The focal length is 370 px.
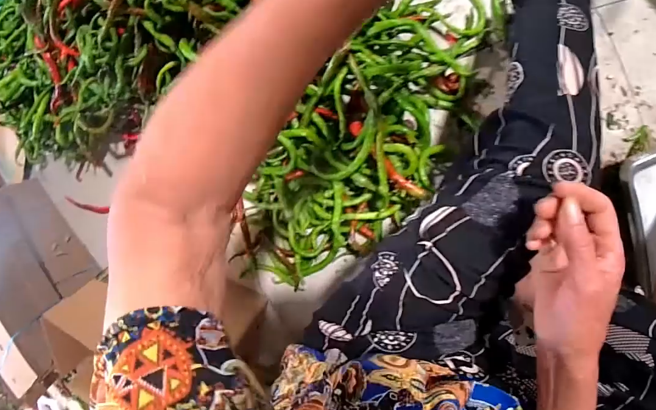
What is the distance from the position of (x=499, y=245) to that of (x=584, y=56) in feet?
0.692

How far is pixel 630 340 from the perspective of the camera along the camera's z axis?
0.301 meters

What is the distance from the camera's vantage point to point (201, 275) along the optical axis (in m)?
0.207

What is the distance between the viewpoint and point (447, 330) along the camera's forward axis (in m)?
0.335

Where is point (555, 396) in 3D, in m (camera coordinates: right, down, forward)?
(0.191, 0.154, 0.240)

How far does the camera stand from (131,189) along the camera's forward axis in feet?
0.645

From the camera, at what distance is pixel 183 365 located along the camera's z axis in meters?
0.153

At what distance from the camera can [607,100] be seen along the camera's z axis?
45.8 cm

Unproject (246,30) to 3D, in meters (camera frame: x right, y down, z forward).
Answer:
(-0.042, -0.090, 0.173)

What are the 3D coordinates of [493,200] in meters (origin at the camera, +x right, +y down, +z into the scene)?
(0.138, -0.008, 0.292)

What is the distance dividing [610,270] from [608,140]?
405 millimetres

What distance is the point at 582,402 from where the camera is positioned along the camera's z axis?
0.710 feet

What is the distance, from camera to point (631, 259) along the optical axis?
469 millimetres

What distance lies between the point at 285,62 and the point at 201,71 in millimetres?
45

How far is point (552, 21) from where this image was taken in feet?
0.974
